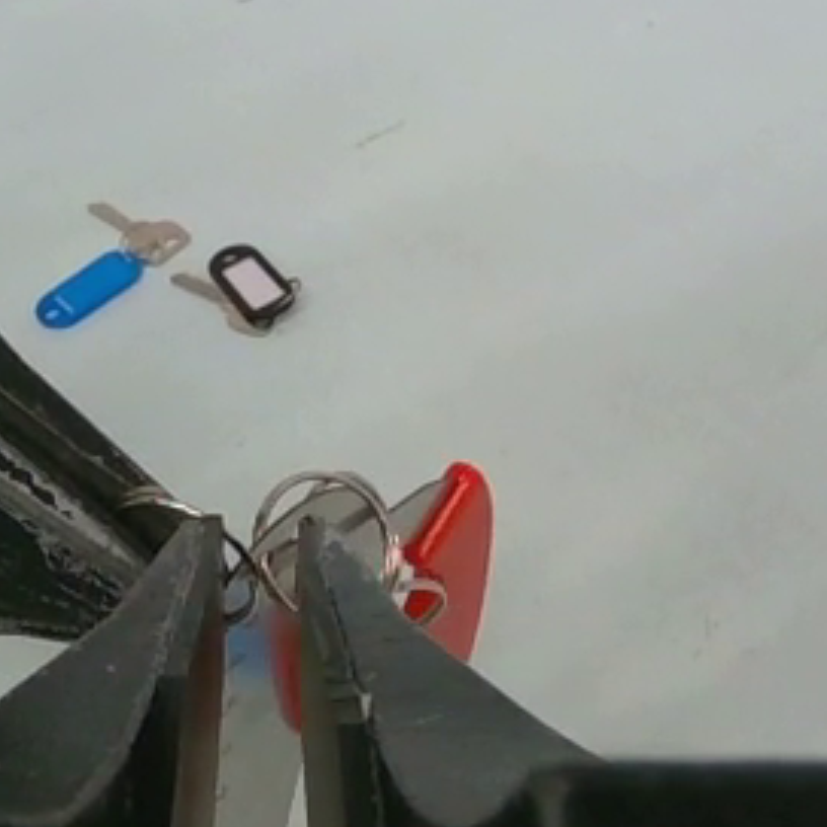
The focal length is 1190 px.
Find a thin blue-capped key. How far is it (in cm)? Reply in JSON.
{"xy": [114, 272], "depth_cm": 48.3}
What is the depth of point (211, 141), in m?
0.537
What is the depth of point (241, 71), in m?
0.569
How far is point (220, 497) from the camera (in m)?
0.408
